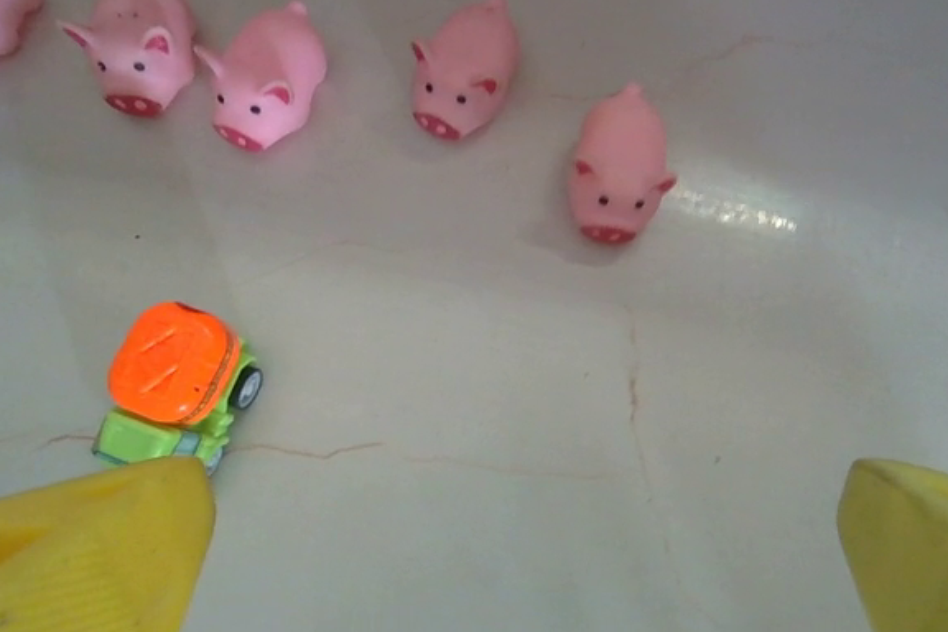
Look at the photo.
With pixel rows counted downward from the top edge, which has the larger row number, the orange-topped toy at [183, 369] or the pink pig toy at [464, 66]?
the orange-topped toy
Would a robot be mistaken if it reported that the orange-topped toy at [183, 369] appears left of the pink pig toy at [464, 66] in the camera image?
no
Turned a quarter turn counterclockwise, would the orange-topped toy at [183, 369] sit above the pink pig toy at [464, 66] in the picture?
no
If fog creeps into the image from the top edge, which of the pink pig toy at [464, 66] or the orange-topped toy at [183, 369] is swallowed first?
the pink pig toy
